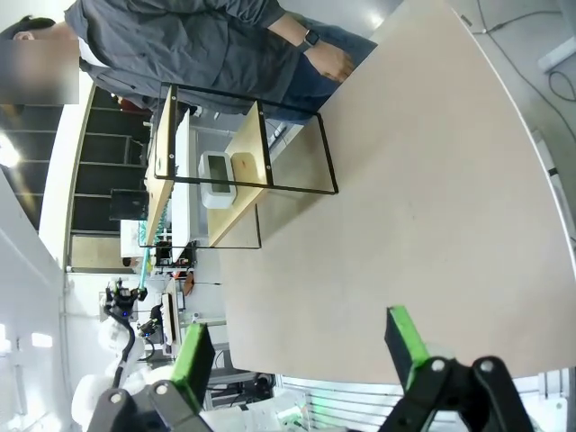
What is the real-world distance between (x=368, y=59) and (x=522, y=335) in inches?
22.12

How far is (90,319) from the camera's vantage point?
3859mm

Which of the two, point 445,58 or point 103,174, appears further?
point 103,174

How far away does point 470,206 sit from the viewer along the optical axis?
1.298 feet

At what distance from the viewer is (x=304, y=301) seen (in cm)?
82.3

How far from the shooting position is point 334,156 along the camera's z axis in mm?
734

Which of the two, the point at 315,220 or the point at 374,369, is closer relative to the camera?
the point at 374,369

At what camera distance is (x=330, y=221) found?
73.5 centimetres

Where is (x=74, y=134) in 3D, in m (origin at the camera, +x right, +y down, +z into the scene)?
(-3.004, -1.320, 3.943)

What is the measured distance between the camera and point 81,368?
3.660 meters

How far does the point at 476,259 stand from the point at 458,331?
0.346ft

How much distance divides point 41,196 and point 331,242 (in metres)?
4.528

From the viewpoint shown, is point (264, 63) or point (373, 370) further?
point (264, 63)

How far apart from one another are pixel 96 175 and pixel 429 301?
4757 mm

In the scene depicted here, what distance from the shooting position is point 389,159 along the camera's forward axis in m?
0.557

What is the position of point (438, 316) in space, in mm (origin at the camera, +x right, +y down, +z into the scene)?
(233, 135, 440)

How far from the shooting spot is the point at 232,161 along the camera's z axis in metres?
0.703
